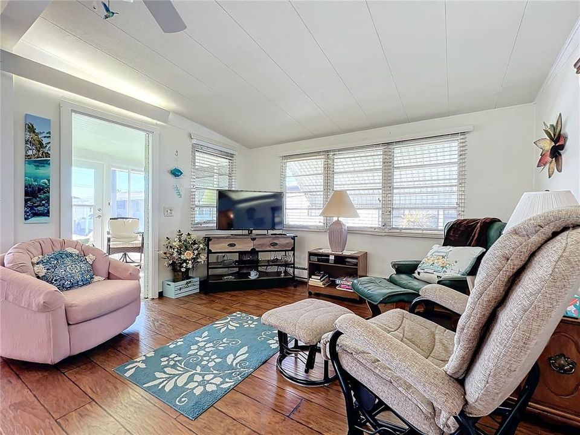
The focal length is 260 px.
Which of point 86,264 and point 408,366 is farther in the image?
point 86,264

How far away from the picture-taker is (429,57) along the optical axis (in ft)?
6.93

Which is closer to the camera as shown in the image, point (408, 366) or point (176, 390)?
point (408, 366)

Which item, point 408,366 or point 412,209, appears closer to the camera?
point 408,366

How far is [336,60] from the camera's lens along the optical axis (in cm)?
222

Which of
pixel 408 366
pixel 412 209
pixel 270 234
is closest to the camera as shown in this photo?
pixel 408 366

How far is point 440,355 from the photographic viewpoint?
123cm

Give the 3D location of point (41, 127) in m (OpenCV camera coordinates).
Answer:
(-2.29, -0.84, 2.42)

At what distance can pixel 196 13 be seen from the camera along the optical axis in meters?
1.80

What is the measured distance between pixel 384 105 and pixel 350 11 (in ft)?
4.72

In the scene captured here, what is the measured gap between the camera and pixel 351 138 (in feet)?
12.7

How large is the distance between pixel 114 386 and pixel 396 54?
314 centimetres

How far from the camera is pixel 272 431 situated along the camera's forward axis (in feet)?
4.48

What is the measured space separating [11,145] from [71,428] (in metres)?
2.23

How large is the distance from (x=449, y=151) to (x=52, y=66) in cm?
424

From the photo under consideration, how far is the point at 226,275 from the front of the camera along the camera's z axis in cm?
394

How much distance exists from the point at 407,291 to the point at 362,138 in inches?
92.0

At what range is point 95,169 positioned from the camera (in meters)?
5.34

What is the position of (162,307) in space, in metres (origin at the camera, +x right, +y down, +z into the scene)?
(-1.51, 1.06, 3.09)

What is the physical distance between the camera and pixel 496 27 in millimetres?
1771

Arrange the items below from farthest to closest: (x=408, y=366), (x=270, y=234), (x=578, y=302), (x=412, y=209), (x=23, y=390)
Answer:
(x=270, y=234)
(x=412, y=209)
(x=23, y=390)
(x=578, y=302)
(x=408, y=366)

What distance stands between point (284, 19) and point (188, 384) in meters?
2.55

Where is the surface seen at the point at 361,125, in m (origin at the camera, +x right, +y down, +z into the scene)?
(0.98, -1.27, 3.59)
